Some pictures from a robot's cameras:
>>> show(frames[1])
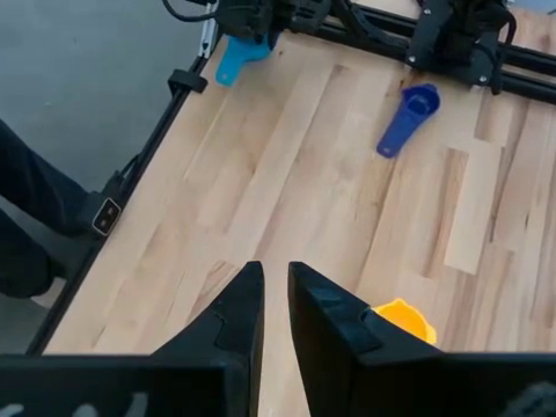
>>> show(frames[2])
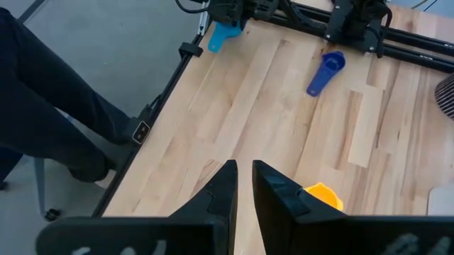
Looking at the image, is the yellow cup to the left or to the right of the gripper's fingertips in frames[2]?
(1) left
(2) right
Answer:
2
